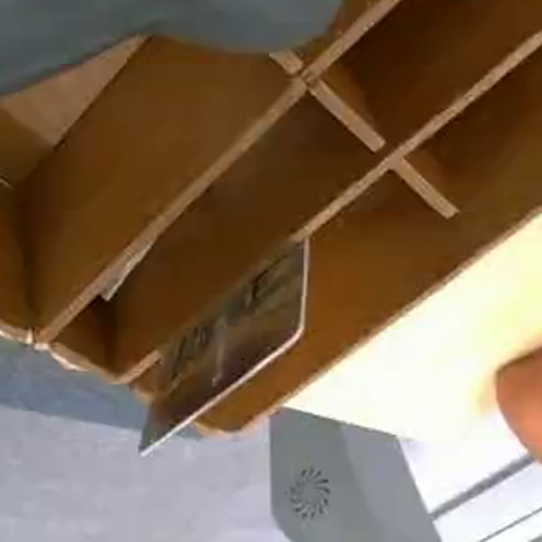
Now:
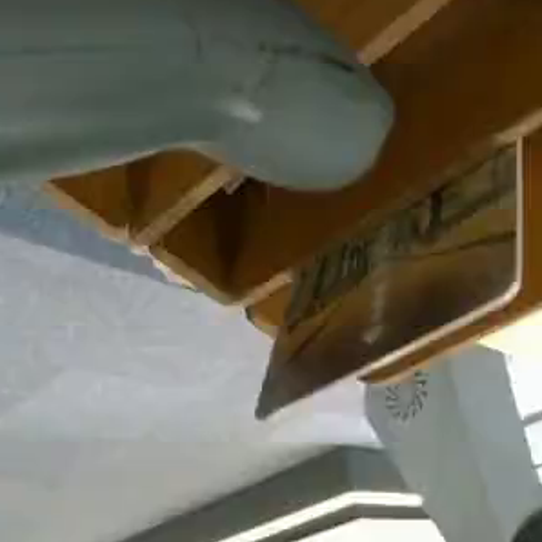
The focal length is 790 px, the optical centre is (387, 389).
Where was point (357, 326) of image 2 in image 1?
[206, 376]
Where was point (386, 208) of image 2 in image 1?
[222, 295]
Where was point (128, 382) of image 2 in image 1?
[29, 523]
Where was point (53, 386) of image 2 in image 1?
out of view
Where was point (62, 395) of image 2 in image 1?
out of view
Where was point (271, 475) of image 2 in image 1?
out of view
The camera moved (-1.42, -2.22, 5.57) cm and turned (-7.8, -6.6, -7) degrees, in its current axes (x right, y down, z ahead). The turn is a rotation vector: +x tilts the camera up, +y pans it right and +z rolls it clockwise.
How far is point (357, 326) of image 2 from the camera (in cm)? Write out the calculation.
In image 1: (206, 376)
Lens distortion: small
With the camera's turn undone = (206, 376) rotated by (7.8, 6.6, 7) degrees = (307, 253)
Disparity in y = 253 - 326 = -73 px
Pixels from centre = 253 - 389 = -136 px
Depth = (focal length · move down - pixels from centre · move ahead) / disparity = (790 · (-2.22) - (-136) · 5.57) / (-73) = (-1753.8 - (-757.52)) / (-73) = -996.28 / (-73) = 13.6 cm
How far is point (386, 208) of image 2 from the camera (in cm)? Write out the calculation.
In image 1: (222, 295)
Lens distortion: small
With the camera's turn undone = (222, 295) rotated by (7.8, 6.6, 7) degrees = (331, 172)
Disparity in x = 331 - 386 = -55 px
Pixels from centre = 331 - 387 = -56 px
Depth = (focal length · move right - pixels from centre · move ahead) / disparity = (790 · (-1.42) - (-56) · 5.57) / (-55) = (-1121.8 - (-311.92)) / (-55) = -809.88 / (-55) = 14.7 cm
